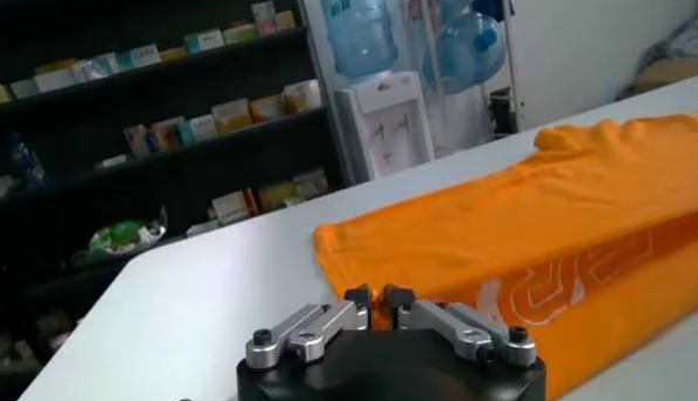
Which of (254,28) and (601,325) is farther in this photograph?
(254,28)

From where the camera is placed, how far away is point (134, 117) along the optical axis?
169.8 cm

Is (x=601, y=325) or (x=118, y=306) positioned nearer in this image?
(x=601, y=325)

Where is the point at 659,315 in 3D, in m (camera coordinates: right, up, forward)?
(0.186, -0.069, 0.223)

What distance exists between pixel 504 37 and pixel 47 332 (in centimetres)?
241.3

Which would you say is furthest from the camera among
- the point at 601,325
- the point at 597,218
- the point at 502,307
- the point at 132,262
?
the point at 132,262

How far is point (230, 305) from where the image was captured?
0.38 metres

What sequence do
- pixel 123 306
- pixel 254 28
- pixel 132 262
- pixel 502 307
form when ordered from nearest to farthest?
pixel 502 307, pixel 123 306, pixel 132 262, pixel 254 28

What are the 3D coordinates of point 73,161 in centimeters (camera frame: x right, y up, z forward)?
(-120.9, 17.0, 171.2)

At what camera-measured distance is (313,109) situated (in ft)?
5.11

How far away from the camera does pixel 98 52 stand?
159.6 cm

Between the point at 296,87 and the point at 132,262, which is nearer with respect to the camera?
the point at 132,262

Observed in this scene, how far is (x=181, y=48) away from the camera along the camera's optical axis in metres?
1.56

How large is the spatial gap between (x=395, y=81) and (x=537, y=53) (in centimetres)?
100.3

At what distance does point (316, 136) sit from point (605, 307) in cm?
165.9

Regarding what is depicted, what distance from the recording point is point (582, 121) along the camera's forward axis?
616mm

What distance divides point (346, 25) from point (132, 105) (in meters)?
0.98

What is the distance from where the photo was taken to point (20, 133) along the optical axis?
1.64m

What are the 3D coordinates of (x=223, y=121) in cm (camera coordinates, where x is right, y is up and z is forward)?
(-53.3, 33.6, 166.1)

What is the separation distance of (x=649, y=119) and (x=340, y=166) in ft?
4.28

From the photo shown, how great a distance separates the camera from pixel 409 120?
156.8 cm

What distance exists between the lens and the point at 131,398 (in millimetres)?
292

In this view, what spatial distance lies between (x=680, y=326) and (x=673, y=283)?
1.45 inches
